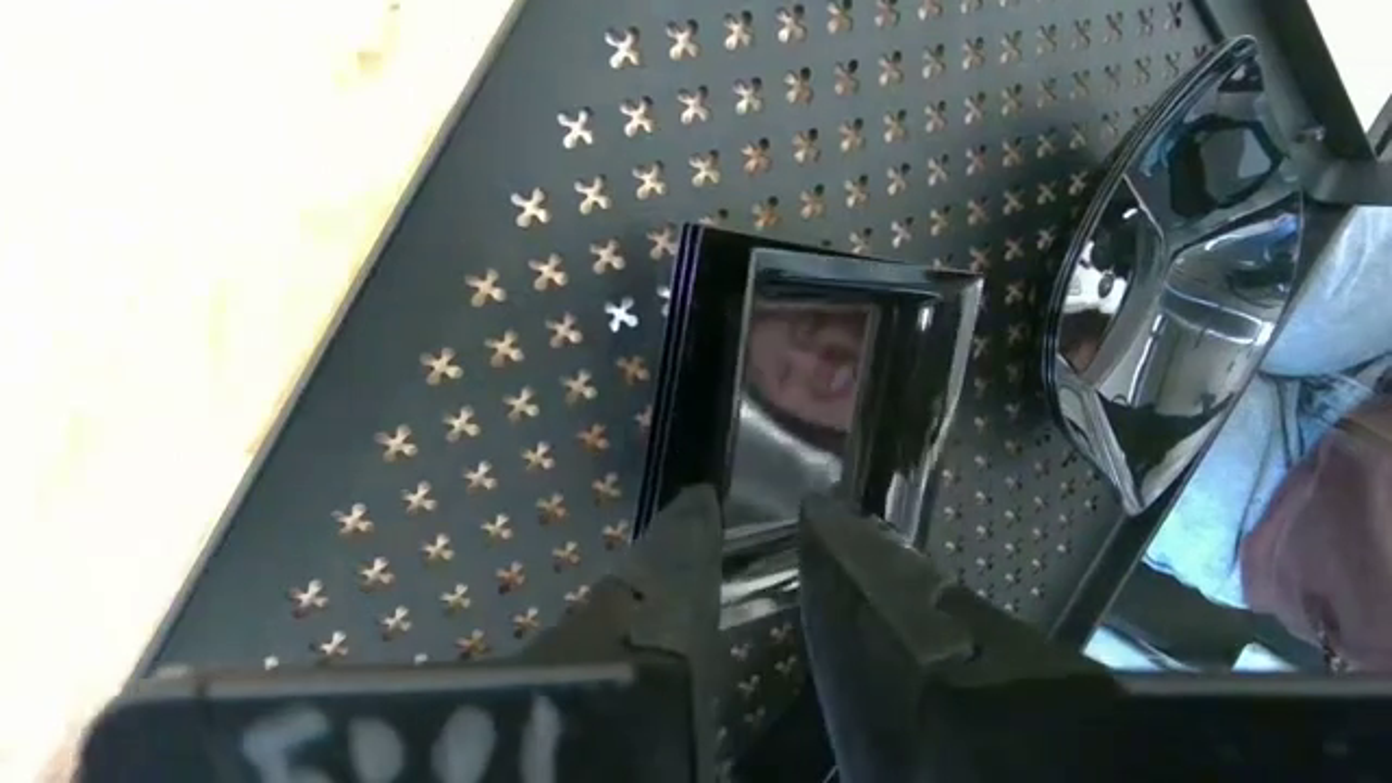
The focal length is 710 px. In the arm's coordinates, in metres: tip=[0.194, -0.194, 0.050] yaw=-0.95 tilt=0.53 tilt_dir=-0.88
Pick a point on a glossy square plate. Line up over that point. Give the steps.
Glossy square plate: pixel (816, 392)
Spot straight below the gripper: (648, 436)
Offset right in the picture ≈ 0.027 m
Offset up in the picture ≈ 0.010 m
Picture right, in the arm's axes = (cos(yaw), sin(yaw)) = (cos(-0.95), sin(-0.95)) = (0.582, -0.813)
Picture up, in the arm's axes = (-sin(yaw), cos(yaw)) = (0.813, 0.582)
Move = offset right * picture right + offset up * picture up = 0.027 * (0.582, -0.813) + 0.010 * (0.813, 0.582) = (0.024, -0.016) m
Target = tip + move = (0.194, -0.194) + (0.024, -0.016) = (0.218, -0.210) m
Distance to move = sqrt(0.024^2 + (-0.016)^2) = 0.029 m
Lined up before the move (within 0.02 m)? 0.029 >= 0.02, so no
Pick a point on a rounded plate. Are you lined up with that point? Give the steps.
Rounded plate: pixel (1188, 259)
Spot straight below the gripper: (648, 436)
Offset right in the picture ≈ 0.129 m
Offset up in the picture ≈ 0.031 m
Picture right, in the arm's axes = (cos(yaw), sin(yaw)) = (cos(-0.95), sin(-0.95)) = (0.582, -0.813)
Picture up, in the arm's axes = (-sin(yaw), cos(yaw)) = (0.813, 0.582)
Move = offset right * picture right + offset up * picture up = 0.129 * (0.582, -0.813) + 0.031 * (0.813, 0.582) = (0.100, -0.087) m
Target = tip + move = (0.194, -0.194) + (0.100, -0.087) = (0.294, -0.281) m
Distance to move = sqrt(0.100^2 + (-0.087)^2) = 0.133 m
Lined up (within 0.02 m)? 0.133 >= 0.02, so no
